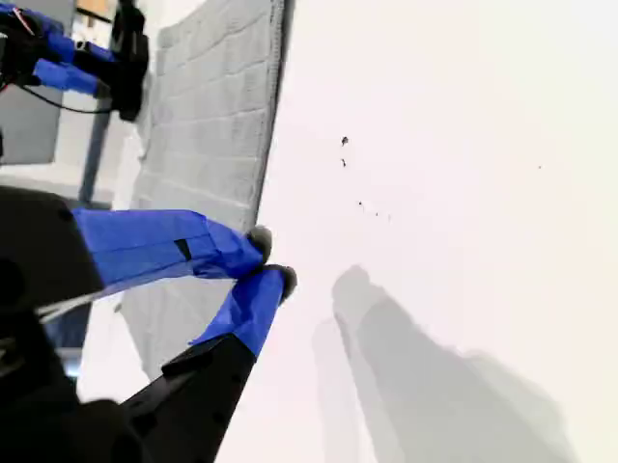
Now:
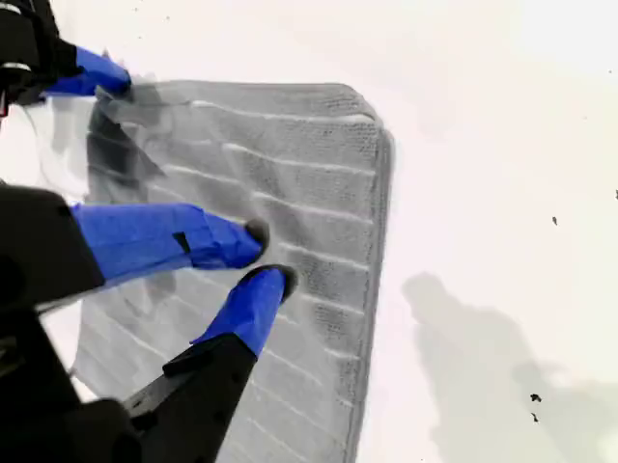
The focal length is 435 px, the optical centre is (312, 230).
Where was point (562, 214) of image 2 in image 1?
out of view
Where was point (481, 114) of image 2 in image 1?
out of view
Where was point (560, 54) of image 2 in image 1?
out of view
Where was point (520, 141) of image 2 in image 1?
out of view
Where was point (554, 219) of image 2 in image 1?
out of view
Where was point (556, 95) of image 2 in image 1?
out of view
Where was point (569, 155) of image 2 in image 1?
out of view
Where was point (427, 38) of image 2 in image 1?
out of view
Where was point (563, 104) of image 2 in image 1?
out of view
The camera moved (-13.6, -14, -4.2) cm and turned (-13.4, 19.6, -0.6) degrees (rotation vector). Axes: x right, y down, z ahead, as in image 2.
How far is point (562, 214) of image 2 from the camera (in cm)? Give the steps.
Same point in image 1: out of view, so can't triangulate
Estimated depth ≈ 17.0 cm
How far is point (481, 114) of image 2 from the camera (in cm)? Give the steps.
Same point in image 1: out of view, so can't triangulate
Estimated depth ≈ 18.3 cm
